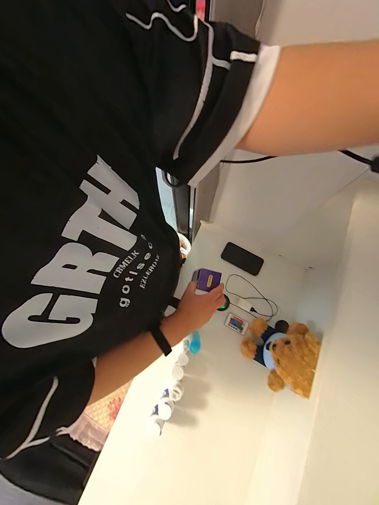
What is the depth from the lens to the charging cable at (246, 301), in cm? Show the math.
Edge pixels: (226, 278), (276, 315)
Actual size across the view ≈ 23.6 cm
Size in the image = √((276 − 226)² + (315 − 278)²) = 62 px
Focal length ≈ 190 px
Depth = focal length × actual size / size in the image = 190 × 23.6 / 62 = 72.3 cm
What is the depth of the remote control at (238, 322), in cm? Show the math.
Edge pixels: (226, 318), (246, 329)
Actual size across the view ≈ 8.7 cm
Size in the image = √((246 − 226)² + (329 − 318)²) = 23 px
Depth = focal length × actual size / size in the image = 190 × 8.7 / 23 = 71.9 cm
